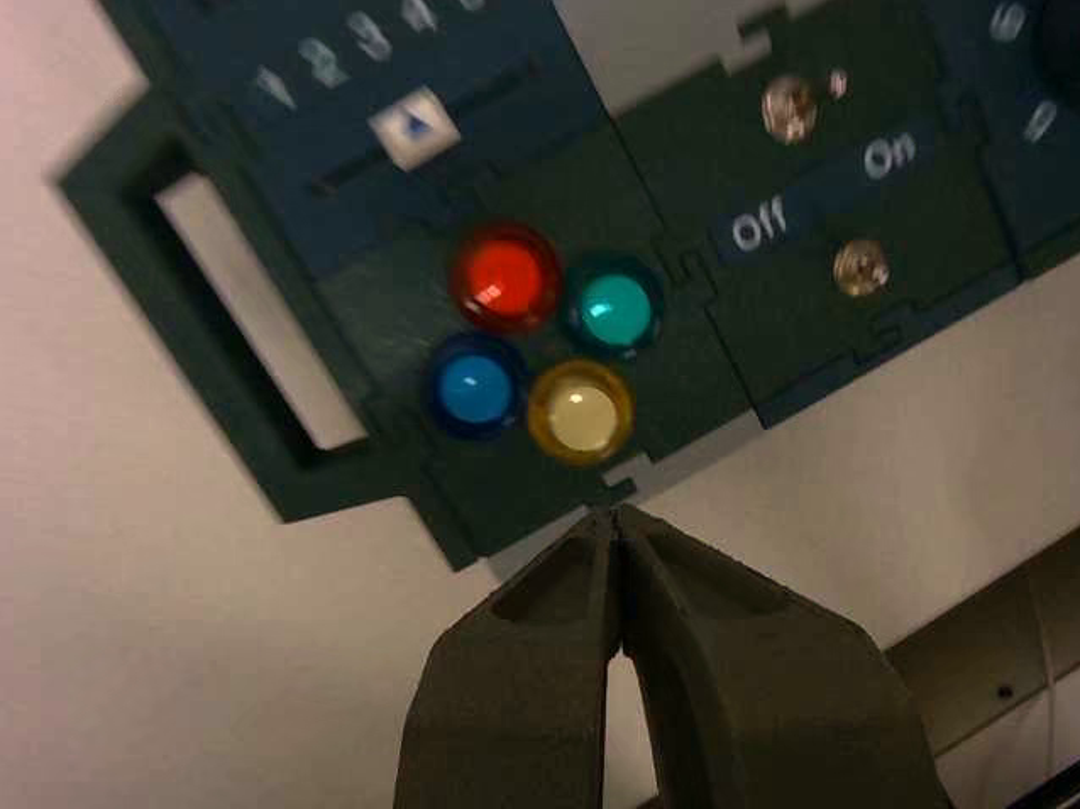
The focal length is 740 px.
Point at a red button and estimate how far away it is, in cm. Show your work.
Position in the image: (505, 278)
Endpoints: (451, 278), (561, 278)
Apparent size = 561 - 451 = 110 px
Actual size ≈ 3.2 cm
Depth = focal length · actual size / apparent size = 740 · 3.2 / 110 = 21.5 cm
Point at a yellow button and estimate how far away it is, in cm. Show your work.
Position in the image: (579, 415)
Endpoints: (574, 465), (587, 359)
Apparent size = √((587 - 574)² + (465 - 359)²) = 107 px
Actual size ≈ 3.3 cm
Depth = focal length · actual size / apparent size = 740 · 3.3 / 107 = 22.8 cm
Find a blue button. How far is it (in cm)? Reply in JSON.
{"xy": [474, 386], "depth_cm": 21.5}
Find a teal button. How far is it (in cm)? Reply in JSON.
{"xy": [613, 308], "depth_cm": 21.5}
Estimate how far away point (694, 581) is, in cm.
10.0
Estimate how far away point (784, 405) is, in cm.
23.8
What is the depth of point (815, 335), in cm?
23.4
